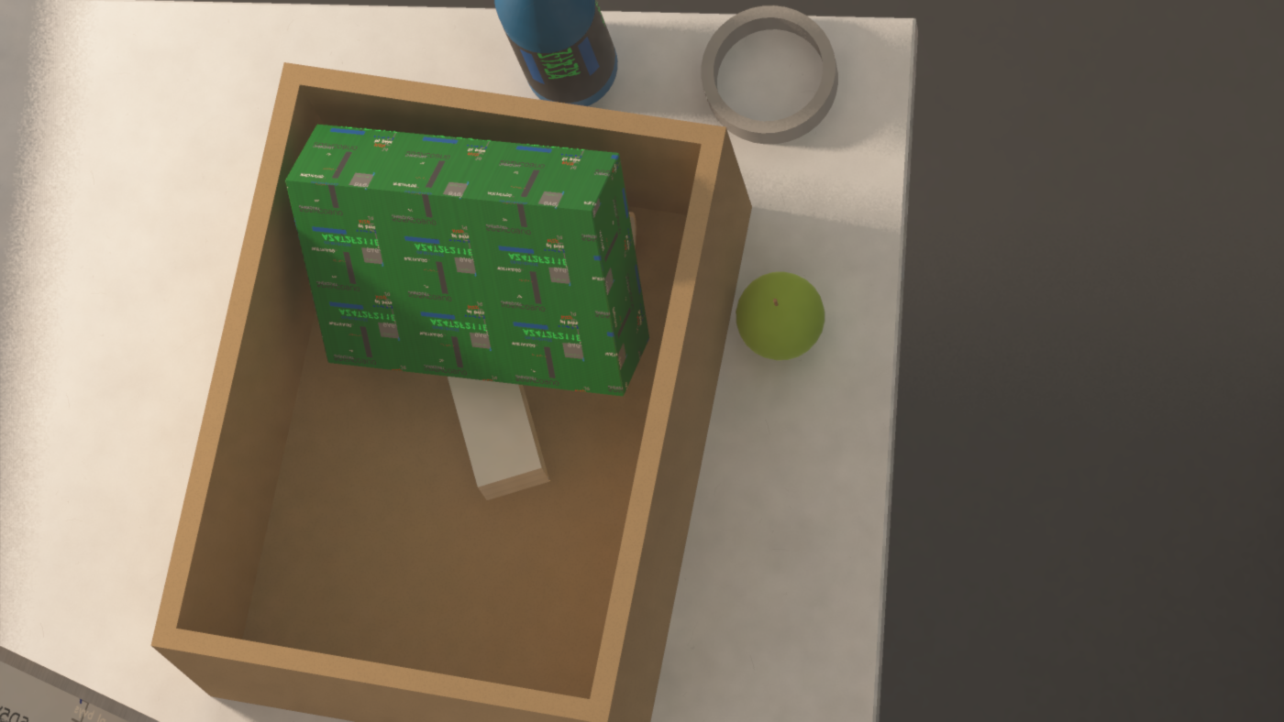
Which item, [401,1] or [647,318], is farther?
[401,1]

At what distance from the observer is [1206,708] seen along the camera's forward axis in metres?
3.546

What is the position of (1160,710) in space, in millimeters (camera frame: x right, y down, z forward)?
(446, 301, 3551)

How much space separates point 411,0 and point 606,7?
183mm

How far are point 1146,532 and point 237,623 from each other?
1.079m

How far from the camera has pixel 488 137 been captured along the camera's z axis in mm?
2762

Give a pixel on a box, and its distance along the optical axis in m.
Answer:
(470,258), 2.683 m

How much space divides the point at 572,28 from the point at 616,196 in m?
0.145

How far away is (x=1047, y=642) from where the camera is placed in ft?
11.742

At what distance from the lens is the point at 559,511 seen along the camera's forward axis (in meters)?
2.801

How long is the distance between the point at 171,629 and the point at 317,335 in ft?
0.981

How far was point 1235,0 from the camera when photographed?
3.716m

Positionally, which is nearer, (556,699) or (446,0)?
(556,699)

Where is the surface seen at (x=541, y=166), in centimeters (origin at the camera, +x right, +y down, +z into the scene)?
(-6.5, -12.6, 266.3)

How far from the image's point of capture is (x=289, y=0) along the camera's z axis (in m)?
3.831

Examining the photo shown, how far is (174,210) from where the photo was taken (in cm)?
289.9

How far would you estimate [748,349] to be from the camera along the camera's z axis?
2819 mm

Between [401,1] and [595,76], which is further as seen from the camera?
[401,1]
